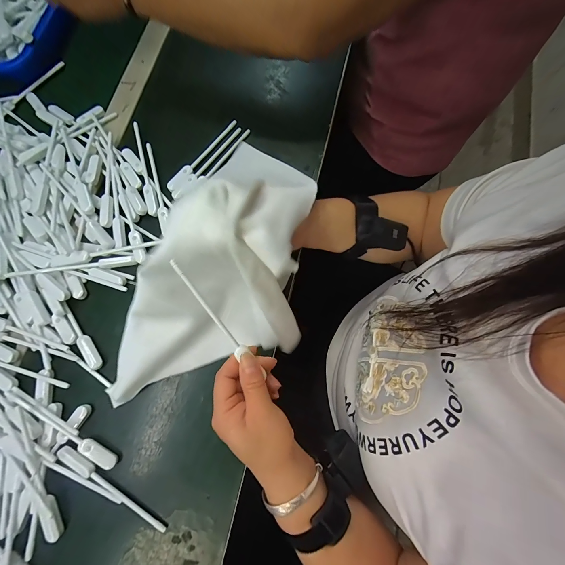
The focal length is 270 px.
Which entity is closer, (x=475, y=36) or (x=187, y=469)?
(x=187, y=469)

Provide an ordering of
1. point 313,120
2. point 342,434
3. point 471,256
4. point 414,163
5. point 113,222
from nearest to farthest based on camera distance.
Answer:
point 471,256 → point 342,434 → point 113,222 → point 313,120 → point 414,163

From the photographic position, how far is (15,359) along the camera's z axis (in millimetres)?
323

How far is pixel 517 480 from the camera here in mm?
164

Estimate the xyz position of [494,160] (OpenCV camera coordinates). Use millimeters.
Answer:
(962, -554, 1222)

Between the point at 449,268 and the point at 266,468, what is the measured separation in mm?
240

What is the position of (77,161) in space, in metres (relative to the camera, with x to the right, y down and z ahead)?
(-0.293, -0.173, 0.385)

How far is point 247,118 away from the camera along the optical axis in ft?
1.492

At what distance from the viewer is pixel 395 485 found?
233 millimetres

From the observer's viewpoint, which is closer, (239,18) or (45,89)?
(239,18)

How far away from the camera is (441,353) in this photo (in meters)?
0.226

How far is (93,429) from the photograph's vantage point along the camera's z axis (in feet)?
1.033

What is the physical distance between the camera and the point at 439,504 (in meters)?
0.194

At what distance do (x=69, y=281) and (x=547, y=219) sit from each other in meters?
0.487

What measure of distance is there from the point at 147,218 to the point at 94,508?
334 mm

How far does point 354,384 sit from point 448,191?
28.1 centimetres

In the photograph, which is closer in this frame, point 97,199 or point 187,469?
point 187,469

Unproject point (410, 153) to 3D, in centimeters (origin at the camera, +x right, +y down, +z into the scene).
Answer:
(26.7, -26.9, 56.2)

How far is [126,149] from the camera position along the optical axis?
1.267 feet

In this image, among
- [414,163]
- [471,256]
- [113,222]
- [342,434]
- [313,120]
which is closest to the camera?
[471,256]

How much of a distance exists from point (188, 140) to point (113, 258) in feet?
0.937

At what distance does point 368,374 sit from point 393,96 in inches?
19.58

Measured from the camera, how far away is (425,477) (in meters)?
0.211
